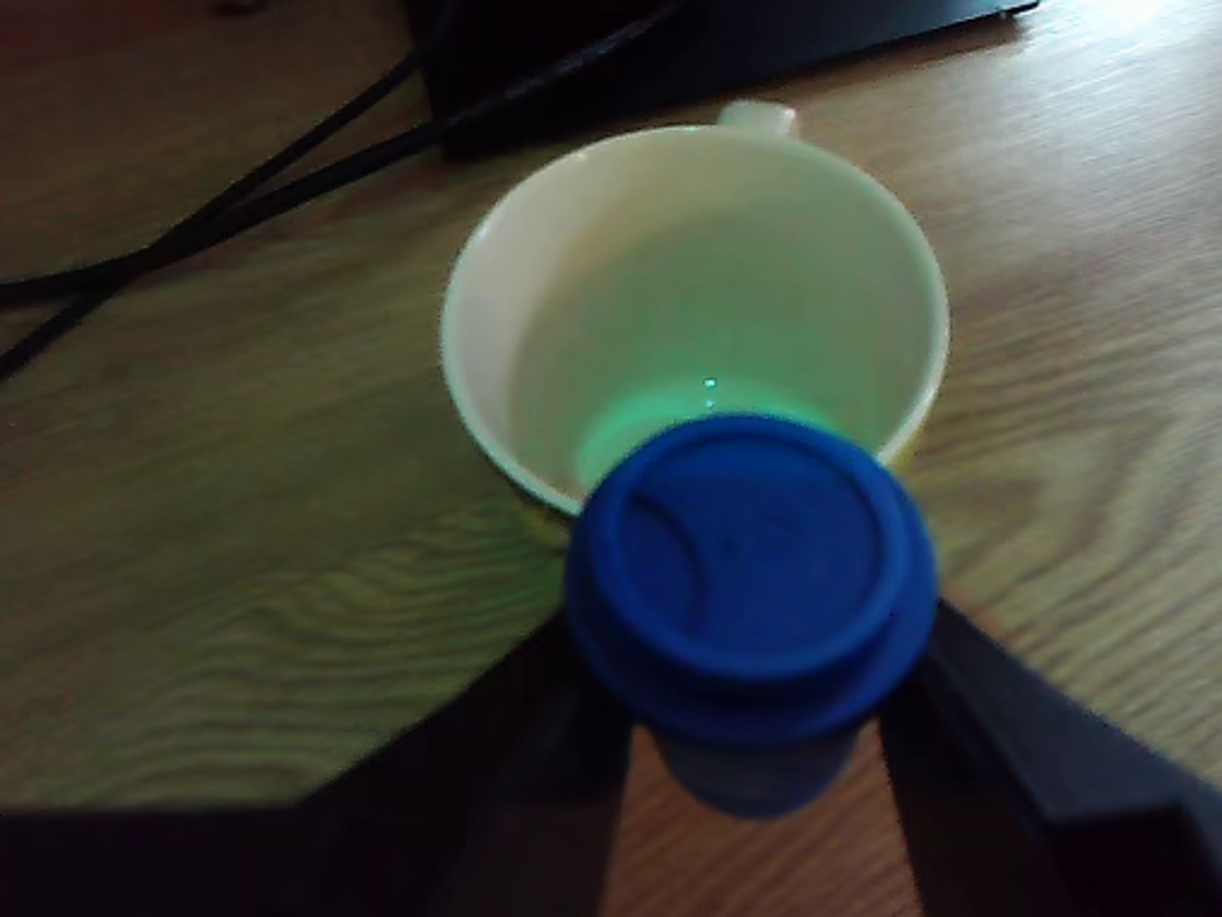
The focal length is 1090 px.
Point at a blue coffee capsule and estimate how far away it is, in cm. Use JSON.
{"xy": [746, 586], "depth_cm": 9.1}
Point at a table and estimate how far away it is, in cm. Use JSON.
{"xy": [1182, 371], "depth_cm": 25.4}
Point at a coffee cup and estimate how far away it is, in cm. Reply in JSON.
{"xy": [691, 311], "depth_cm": 22.4}
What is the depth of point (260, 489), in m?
0.251
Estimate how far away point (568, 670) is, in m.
0.102
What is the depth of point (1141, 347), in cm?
25.8
